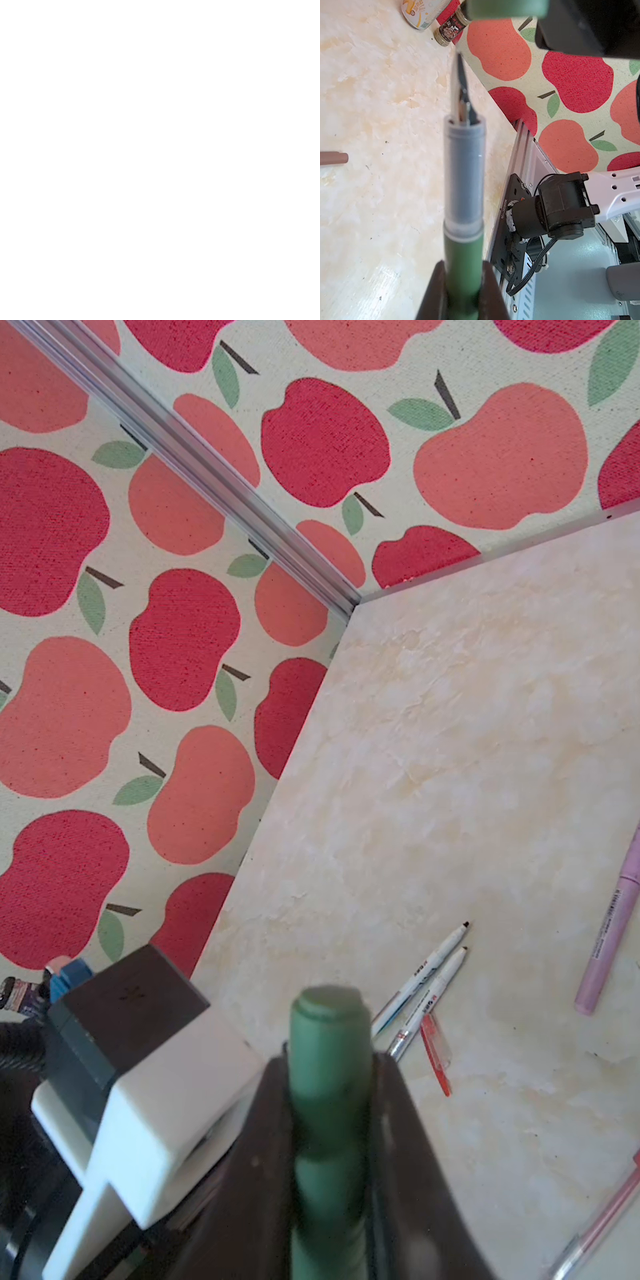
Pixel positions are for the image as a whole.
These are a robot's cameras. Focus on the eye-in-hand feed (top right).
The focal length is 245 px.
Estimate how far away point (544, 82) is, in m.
0.629
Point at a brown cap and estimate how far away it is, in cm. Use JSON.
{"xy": [326, 158], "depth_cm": 25.3}
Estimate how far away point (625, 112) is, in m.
0.606
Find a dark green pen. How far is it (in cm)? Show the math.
Position in the image: (464, 180)
Endpoints: (444, 204), (483, 204)
Apparent size = 483 - 444 = 39 px
Real size: about 1.0 cm
Depth = focal length * real size / apparent size = 245 * 1.0 / 39 = 6.3 cm
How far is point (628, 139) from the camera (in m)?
0.637
